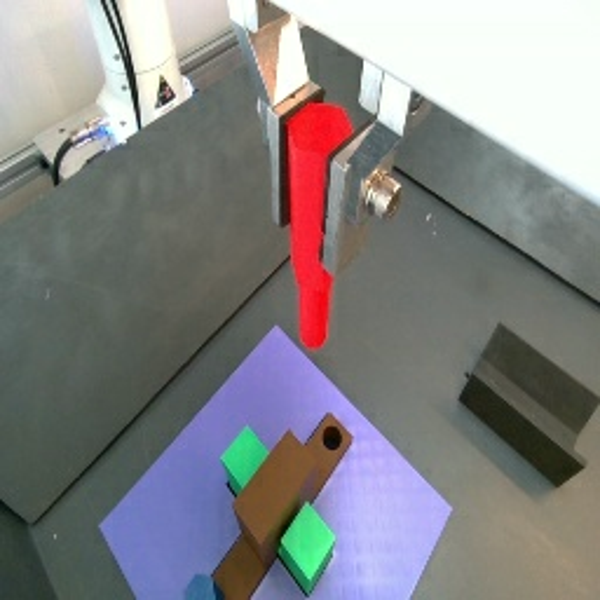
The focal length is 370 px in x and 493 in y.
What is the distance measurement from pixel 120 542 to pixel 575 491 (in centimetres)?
46.1

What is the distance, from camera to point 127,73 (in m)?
0.498

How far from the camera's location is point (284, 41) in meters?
0.128

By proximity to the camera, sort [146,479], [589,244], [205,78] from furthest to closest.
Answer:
1. [205,78]
2. [589,244]
3. [146,479]

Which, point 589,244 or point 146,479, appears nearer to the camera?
point 146,479

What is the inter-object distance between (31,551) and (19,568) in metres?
0.030

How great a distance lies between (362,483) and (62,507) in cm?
31.5

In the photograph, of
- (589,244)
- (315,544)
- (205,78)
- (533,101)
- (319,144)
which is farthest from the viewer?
(205,78)

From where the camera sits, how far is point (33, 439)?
0.372 m

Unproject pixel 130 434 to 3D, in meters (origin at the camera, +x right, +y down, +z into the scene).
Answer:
(-0.189, 0.115, 0.423)

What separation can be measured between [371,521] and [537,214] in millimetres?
427

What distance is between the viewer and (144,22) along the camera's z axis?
0.495 meters

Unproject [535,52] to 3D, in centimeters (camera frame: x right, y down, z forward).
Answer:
(4.0, -3.1, 5.9)

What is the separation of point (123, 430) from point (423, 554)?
33.4 centimetres

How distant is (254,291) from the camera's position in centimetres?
52.2

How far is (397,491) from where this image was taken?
1.118 feet

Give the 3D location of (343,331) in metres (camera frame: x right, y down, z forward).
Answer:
(0.067, 0.029, 0.490)

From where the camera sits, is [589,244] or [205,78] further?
[205,78]

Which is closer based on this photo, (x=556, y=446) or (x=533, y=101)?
(x=533, y=101)

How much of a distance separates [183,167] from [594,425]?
1.782 ft

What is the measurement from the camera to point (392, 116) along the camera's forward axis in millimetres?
106

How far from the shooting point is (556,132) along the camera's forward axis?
61 mm

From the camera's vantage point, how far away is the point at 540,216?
52.9 cm
